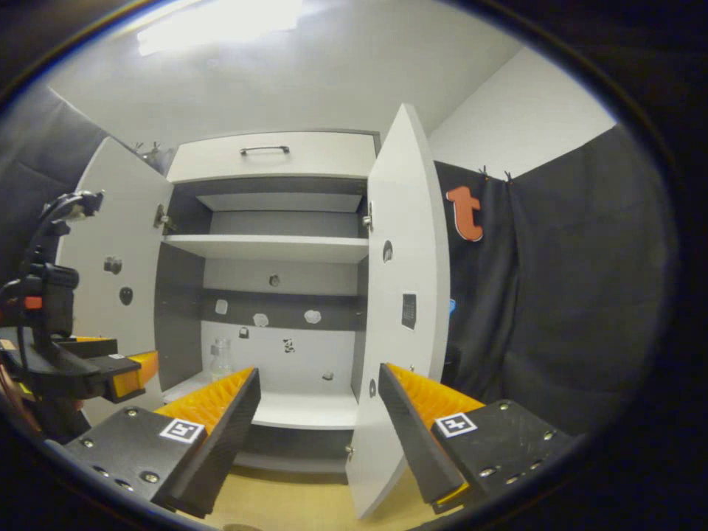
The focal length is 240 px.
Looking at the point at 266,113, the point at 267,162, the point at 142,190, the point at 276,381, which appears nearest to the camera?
the point at 142,190

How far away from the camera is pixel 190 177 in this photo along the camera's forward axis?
16.50 inches

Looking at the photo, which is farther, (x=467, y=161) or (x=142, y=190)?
(x=467, y=161)

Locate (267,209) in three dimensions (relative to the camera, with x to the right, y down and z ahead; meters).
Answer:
(-0.272, -0.206, 0.702)

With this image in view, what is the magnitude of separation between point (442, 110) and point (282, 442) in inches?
111.90

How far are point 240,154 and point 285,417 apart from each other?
72.9 cm

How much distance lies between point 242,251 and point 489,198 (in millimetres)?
1135

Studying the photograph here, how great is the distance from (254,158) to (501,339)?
1222mm

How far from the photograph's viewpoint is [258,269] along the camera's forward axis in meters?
0.691

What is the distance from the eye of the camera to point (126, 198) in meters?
0.257

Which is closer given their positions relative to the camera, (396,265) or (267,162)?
(396,265)

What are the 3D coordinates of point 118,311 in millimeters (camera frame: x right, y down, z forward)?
(-398, 90, 246)

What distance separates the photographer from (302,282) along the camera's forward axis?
70.9 cm

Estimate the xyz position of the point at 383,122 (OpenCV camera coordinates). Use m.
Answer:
(0.355, -1.589, 1.943)

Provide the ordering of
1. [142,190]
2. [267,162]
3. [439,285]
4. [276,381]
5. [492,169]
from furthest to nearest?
[492,169]
[276,381]
[267,162]
[142,190]
[439,285]

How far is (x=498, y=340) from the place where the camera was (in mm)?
905

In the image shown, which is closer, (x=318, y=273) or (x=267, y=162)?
(x=267, y=162)

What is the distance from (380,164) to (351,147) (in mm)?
169

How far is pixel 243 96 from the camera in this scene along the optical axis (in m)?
1.336

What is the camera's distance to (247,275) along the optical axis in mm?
681

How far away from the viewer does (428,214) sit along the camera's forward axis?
220mm

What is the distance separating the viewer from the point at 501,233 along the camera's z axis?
38.83 inches

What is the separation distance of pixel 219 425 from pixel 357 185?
1.807ft
